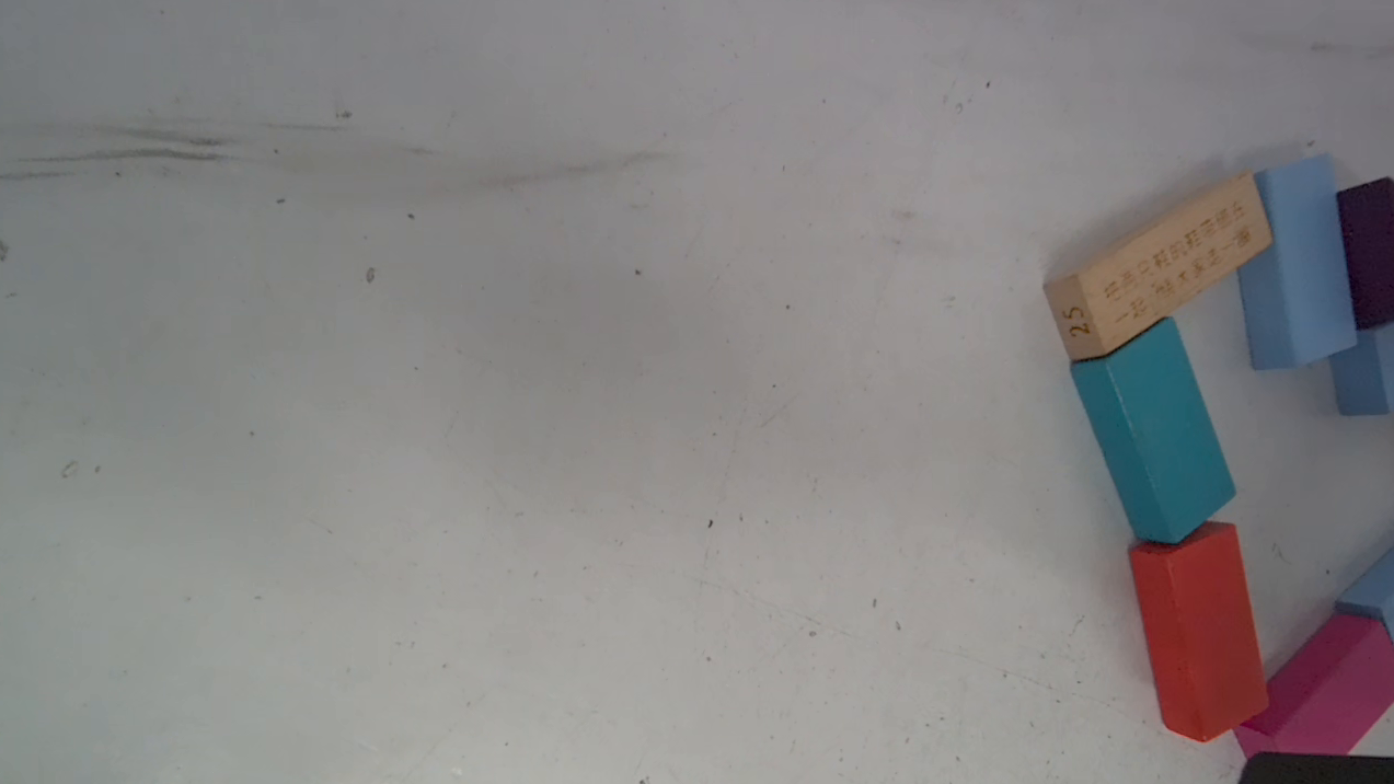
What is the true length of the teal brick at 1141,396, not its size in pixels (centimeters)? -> It's 5.9 cm long.
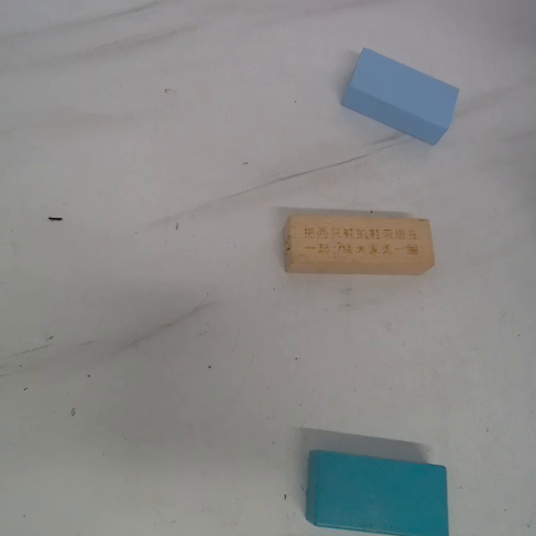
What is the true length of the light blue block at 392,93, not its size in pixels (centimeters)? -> It's 5.9 cm long.
